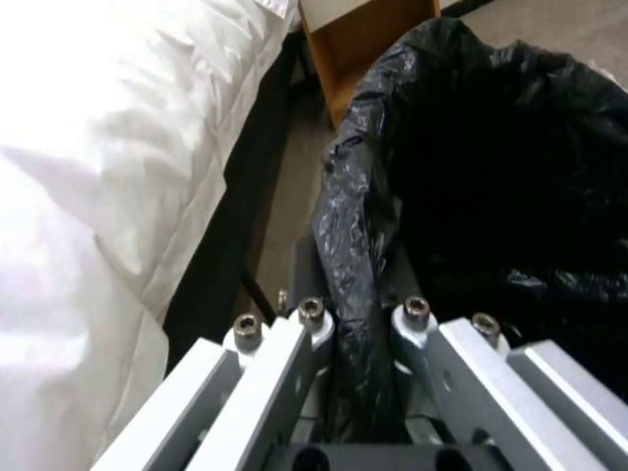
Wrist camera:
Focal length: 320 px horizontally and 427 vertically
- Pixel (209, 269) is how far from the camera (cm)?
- Looks like 50.3 centimetres.
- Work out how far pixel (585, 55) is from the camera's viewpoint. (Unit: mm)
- Depth: 862 millimetres.
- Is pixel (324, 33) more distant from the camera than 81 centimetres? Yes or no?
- yes
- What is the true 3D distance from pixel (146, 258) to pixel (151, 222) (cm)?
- The distance is about 3.2 centimetres.
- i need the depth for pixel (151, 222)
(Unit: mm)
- It's roughly 359 millimetres from the lens.
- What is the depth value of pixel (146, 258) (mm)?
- I'd say 347 millimetres.
